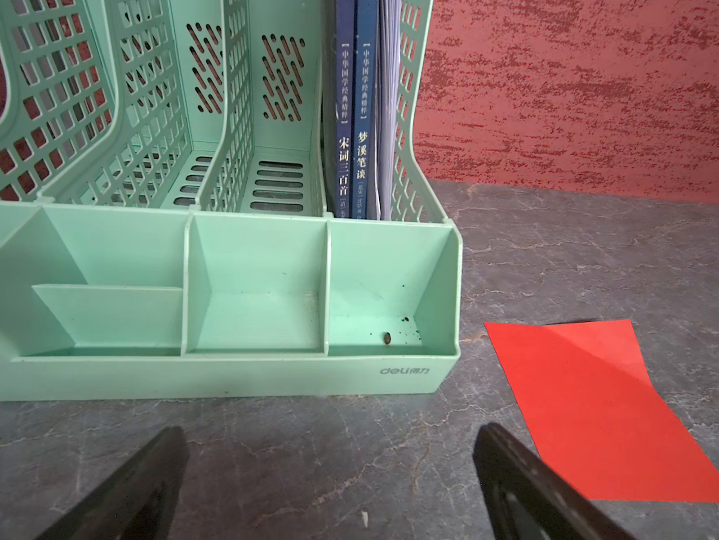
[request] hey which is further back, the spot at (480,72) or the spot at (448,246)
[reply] The spot at (480,72).
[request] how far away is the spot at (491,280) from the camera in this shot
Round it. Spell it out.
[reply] Thirty-two centimetres.
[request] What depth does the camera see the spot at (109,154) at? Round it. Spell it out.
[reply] Twenty-one centimetres.
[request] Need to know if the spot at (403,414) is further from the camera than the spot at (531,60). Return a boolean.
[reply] False
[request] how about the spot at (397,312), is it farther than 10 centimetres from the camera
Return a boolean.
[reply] True
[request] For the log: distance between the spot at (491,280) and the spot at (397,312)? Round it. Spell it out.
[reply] Twelve centimetres.
